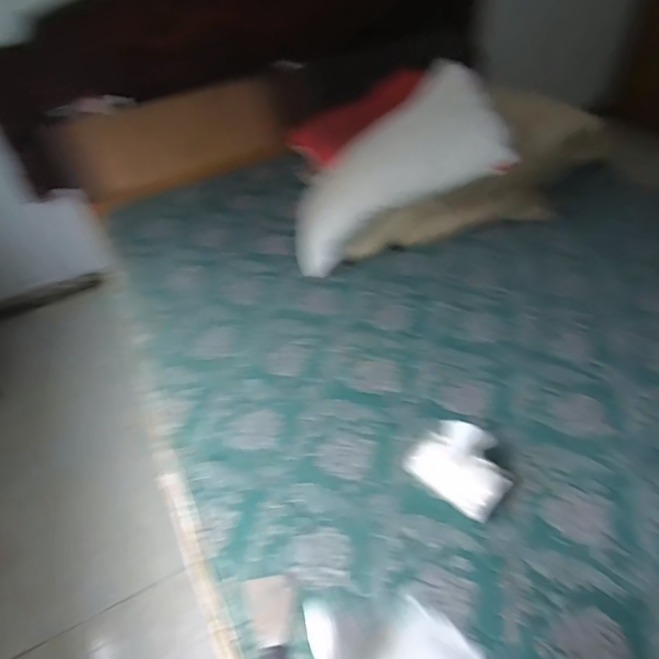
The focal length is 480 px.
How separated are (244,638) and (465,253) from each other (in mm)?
1122

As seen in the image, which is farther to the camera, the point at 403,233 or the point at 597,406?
the point at 403,233

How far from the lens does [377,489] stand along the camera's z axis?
3.055 feet

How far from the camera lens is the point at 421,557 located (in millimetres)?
840

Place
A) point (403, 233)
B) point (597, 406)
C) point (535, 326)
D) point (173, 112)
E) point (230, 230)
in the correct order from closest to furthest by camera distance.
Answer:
1. point (597, 406)
2. point (535, 326)
3. point (403, 233)
4. point (230, 230)
5. point (173, 112)

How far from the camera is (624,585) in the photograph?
78.9 cm

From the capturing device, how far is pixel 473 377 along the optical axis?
1.109 m

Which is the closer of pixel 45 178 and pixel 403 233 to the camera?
pixel 403 233

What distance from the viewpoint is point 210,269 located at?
4.874 ft

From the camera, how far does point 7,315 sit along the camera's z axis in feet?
5.685

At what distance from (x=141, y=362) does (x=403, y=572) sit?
31.32 inches

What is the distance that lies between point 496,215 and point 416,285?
39.3 cm

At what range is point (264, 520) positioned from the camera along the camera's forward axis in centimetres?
90.7

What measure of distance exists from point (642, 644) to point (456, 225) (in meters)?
1.067

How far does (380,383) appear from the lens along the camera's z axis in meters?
1.122

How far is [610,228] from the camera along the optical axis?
1400 millimetres

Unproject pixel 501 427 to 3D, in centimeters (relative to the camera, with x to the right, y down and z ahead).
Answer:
(36.2, 20.6, 101.9)

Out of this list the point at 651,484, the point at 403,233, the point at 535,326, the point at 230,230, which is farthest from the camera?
the point at 230,230

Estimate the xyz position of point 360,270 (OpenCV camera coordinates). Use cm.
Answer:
(9.2, -17.7, 145.7)

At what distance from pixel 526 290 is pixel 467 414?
438 mm

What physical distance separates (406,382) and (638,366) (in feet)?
1.748

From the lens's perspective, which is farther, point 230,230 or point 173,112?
point 173,112

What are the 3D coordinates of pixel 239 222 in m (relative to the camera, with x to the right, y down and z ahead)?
(-0.300, -0.357, 1.610)
